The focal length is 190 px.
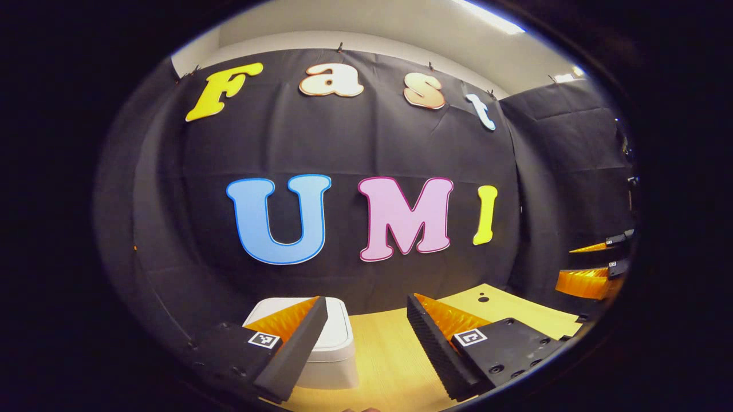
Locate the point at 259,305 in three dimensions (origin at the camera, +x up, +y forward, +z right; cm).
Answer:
(-26.1, 32.8, -25.9)

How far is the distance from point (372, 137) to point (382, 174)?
0.150 meters

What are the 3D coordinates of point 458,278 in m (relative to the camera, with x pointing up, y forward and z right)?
(-0.356, 0.714, 0.423)

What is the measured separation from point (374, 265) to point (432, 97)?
827 millimetres

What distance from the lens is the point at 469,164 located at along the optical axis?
667 millimetres

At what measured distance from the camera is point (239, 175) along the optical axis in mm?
471

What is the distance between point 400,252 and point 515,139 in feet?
3.258

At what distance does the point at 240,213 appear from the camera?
0.483 metres

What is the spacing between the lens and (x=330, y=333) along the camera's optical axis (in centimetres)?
25.2

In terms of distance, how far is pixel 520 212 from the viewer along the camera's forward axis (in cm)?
76.1

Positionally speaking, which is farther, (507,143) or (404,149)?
(507,143)

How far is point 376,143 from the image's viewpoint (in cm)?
58.2

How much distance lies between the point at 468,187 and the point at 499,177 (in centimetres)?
23.5

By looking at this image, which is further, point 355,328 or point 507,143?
point 507,143

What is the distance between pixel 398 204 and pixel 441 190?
0.184m

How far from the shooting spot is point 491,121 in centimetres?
69.8

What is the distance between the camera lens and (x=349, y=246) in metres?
0.588

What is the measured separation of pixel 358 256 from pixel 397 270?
0.164 metres

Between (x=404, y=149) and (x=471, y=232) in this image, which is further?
(x=471, y=232)

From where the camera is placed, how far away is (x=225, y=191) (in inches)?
18.14

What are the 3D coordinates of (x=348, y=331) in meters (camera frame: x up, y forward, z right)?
(-0.250, 0.263, -0.034)
